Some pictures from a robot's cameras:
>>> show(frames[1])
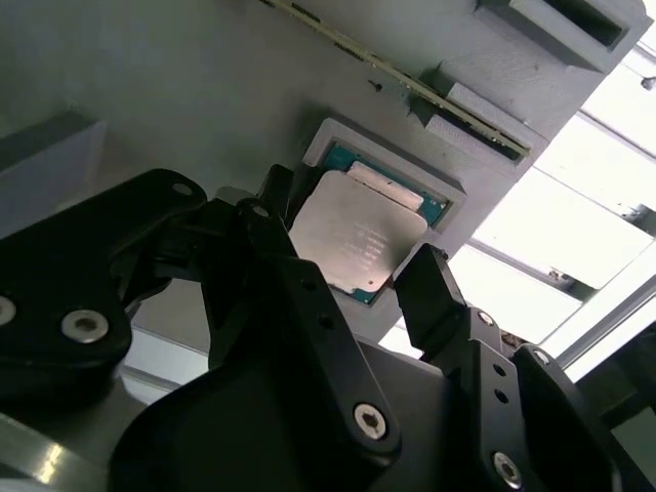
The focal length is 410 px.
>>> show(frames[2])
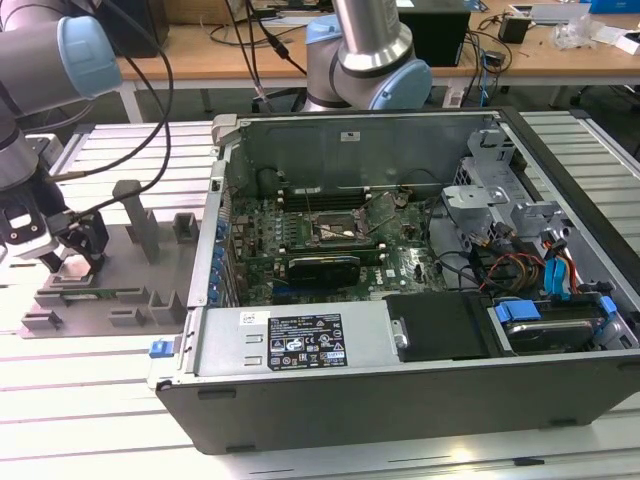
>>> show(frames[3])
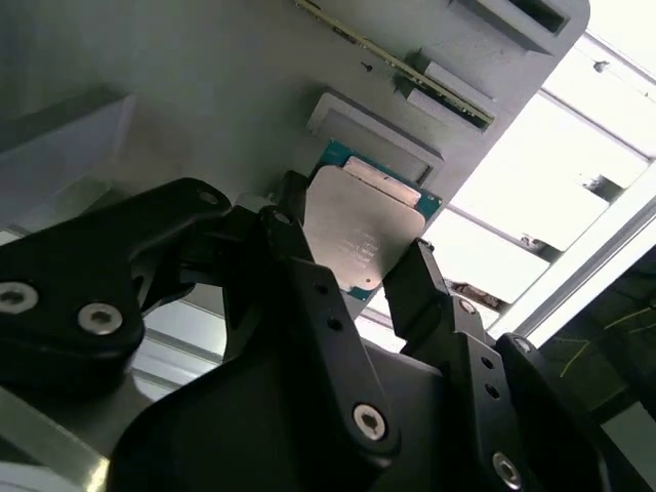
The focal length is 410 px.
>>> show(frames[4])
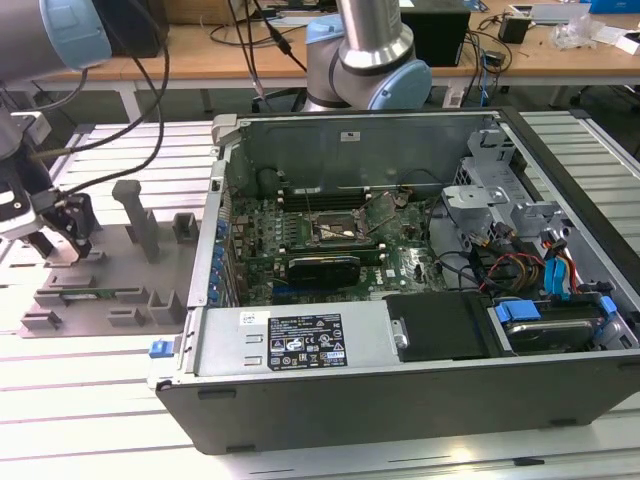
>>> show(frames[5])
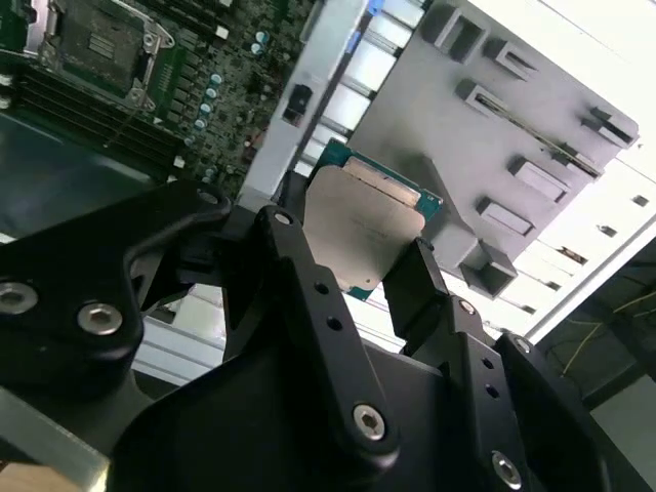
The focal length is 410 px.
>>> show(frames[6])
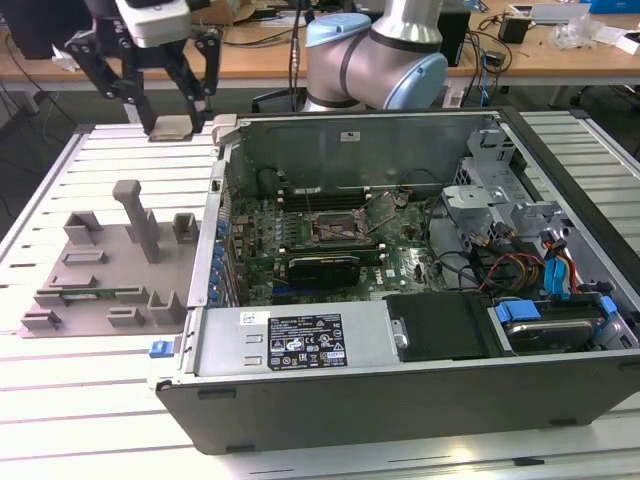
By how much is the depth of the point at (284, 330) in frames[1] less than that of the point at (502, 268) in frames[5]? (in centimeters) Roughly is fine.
31 centimetres.

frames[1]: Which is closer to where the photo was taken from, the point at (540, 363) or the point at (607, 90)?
The point at (540, 363).

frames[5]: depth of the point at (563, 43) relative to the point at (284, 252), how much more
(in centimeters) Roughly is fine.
Around 23 centimetres.

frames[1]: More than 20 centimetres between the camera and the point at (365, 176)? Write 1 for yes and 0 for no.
0

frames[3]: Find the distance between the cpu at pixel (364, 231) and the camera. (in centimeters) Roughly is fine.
Around 15 centimetres.

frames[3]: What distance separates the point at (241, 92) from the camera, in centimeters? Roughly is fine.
Around 17 centimetres.

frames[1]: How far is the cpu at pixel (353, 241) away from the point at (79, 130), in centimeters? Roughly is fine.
Around 10 centimetres.

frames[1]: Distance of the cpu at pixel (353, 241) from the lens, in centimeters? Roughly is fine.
Around 15 centimetres.

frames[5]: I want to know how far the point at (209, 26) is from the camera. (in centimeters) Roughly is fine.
Around 31 centimetres.

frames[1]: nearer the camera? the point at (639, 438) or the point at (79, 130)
The point at (79, 130).

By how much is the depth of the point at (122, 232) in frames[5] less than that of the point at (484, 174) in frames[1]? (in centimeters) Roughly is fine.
7 centimetres.

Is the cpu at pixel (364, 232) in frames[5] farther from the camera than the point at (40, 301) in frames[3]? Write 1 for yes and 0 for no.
1

